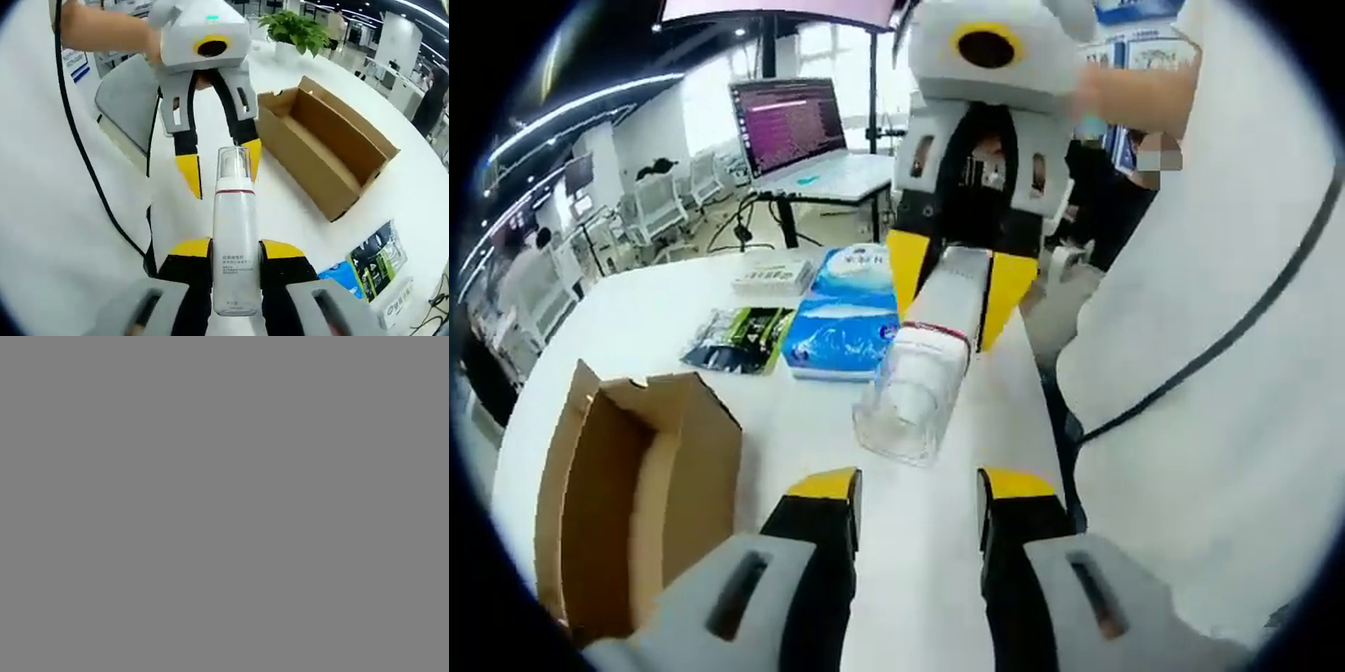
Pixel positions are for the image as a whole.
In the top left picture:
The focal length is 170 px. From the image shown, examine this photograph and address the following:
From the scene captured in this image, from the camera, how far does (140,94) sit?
49.4 centimetres

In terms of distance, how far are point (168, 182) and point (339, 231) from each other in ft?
1.10

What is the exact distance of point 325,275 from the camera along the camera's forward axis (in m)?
0.17

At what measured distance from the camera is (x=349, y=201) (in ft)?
0.68

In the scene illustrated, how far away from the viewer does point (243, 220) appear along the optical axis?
0.330ft

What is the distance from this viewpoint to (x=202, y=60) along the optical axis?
0.12 meters

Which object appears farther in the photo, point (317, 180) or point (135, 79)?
point (135, 79)

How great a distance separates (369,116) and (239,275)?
0.73 metres

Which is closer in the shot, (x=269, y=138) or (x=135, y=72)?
(x=269, y=138)

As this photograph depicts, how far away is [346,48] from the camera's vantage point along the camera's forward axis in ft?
10.66

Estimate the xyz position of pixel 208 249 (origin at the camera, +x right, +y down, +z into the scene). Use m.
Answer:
(-0.010, 0.047, 0.091)

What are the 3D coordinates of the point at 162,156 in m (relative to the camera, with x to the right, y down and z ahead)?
(-0.137, -0.026, 0.367)

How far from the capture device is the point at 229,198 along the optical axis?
11.0 cm

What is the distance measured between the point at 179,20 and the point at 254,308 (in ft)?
0.59

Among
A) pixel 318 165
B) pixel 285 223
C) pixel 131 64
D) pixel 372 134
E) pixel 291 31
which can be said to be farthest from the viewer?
pixel 291 31

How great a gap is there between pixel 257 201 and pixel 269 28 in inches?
34.25

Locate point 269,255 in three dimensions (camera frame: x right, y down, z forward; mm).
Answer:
(24, 49, 85)

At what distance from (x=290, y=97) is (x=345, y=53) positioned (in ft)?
17.42

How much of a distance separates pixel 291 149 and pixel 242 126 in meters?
0.17

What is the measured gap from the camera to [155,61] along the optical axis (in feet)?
0.46

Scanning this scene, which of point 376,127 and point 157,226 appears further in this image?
point 376,127

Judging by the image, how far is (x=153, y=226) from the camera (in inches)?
10.56

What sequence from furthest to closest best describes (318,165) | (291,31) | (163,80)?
(291,31), (318,165), (163,80)
